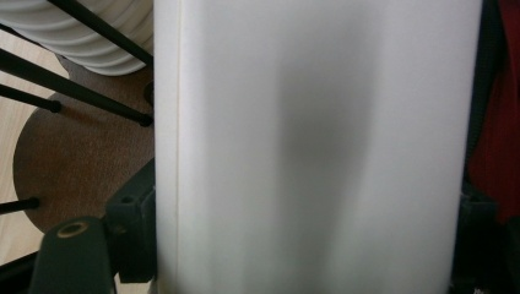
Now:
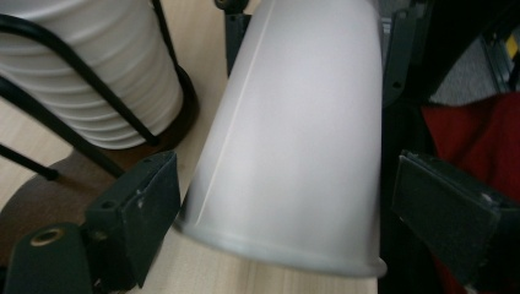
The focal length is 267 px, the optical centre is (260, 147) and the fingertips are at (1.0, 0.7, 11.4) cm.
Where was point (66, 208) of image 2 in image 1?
[77, 142]
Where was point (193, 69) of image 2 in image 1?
out of view
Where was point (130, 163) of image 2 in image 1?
[134, 90]
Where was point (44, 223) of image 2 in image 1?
[59, 157]
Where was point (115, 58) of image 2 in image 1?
out of view
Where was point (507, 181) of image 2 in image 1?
out of view
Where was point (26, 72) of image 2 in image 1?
out of view
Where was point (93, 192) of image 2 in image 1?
[101, 126]
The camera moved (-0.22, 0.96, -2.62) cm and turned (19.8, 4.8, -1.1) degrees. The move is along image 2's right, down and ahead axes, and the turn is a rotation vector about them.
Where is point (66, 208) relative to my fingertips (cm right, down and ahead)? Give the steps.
Match in image 1: (77, 142)
Lens distortion: small
Corrected for the turn = (77, 142) rotated by (-19.8, -4.8, 1.1) degrees = (30, 236)
Shift in x = 30 − 66 = -36 px
Pixels from centre = 30 − 260 = -230 px
Depth = (focal length × move right − pixels from centre × move ahead) / shift = (267 × (-0.22) − (-230) × (-2.62)) / (-36) = (-58.74 − 602.6) / (-36) = -661.34 / (-36) = 18.4 cm
Right of the camera ≈ -13.5 cm
Down from the camera ≈ 4.3 cm
Offset = (right, down, depth) − fingertips = (-13.5, 4.3, 18.4) − (1.0, 0.7, 11.4) = (-14.5, 3.6, 7.0) cm
Is that point where the fingertips would close? no
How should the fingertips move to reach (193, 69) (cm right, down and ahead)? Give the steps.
Match in image 1: out of view, so can't triangulate
Estimated depth ≈ 25.1 cm
Right of the camera = (x − centre x) × depth / focal length = (193 − 260) × 25.1 / 267 = -6.3 cm
Down from the camera = (y − centre y) × depth / focal length = (69 − 147) × 25.1 / 267 = -7.3 cm
Offset = (right, down, depth) − fingertips = (-6.3, -7.3, 25.1) − (1.0, 0.7, 11.4) = (-7.3, -8.0, 13.7) cm
Is that point where the fingertips would close? no
